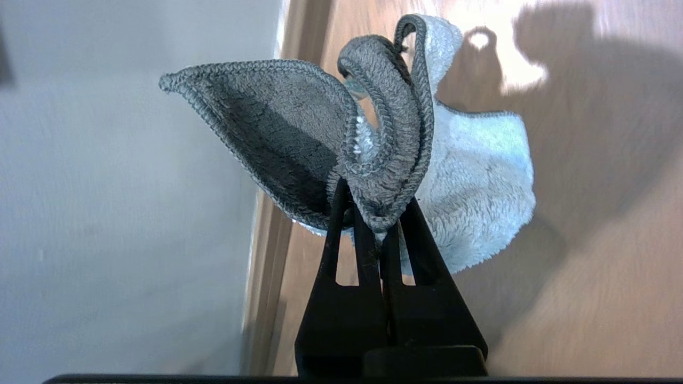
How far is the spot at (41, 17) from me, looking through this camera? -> Around 6.9 in.
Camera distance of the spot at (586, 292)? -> Around 14.9 in.
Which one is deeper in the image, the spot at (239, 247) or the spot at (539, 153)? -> The spot at (239, 247).
